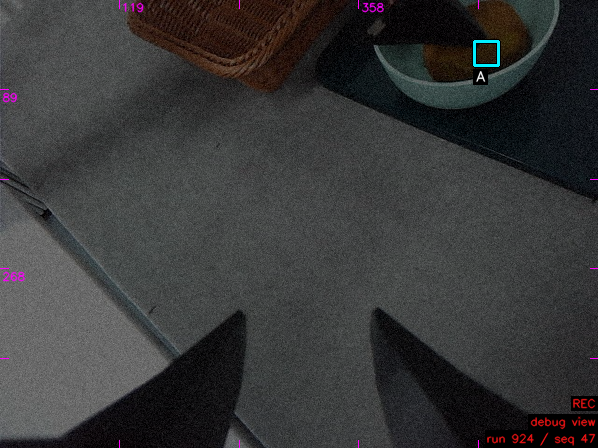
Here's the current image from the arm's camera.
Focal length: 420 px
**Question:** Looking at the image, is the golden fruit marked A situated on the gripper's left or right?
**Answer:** The lateral correction needed for the golden fruit marked A is to the right.

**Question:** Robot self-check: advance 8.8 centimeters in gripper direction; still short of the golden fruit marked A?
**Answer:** yep

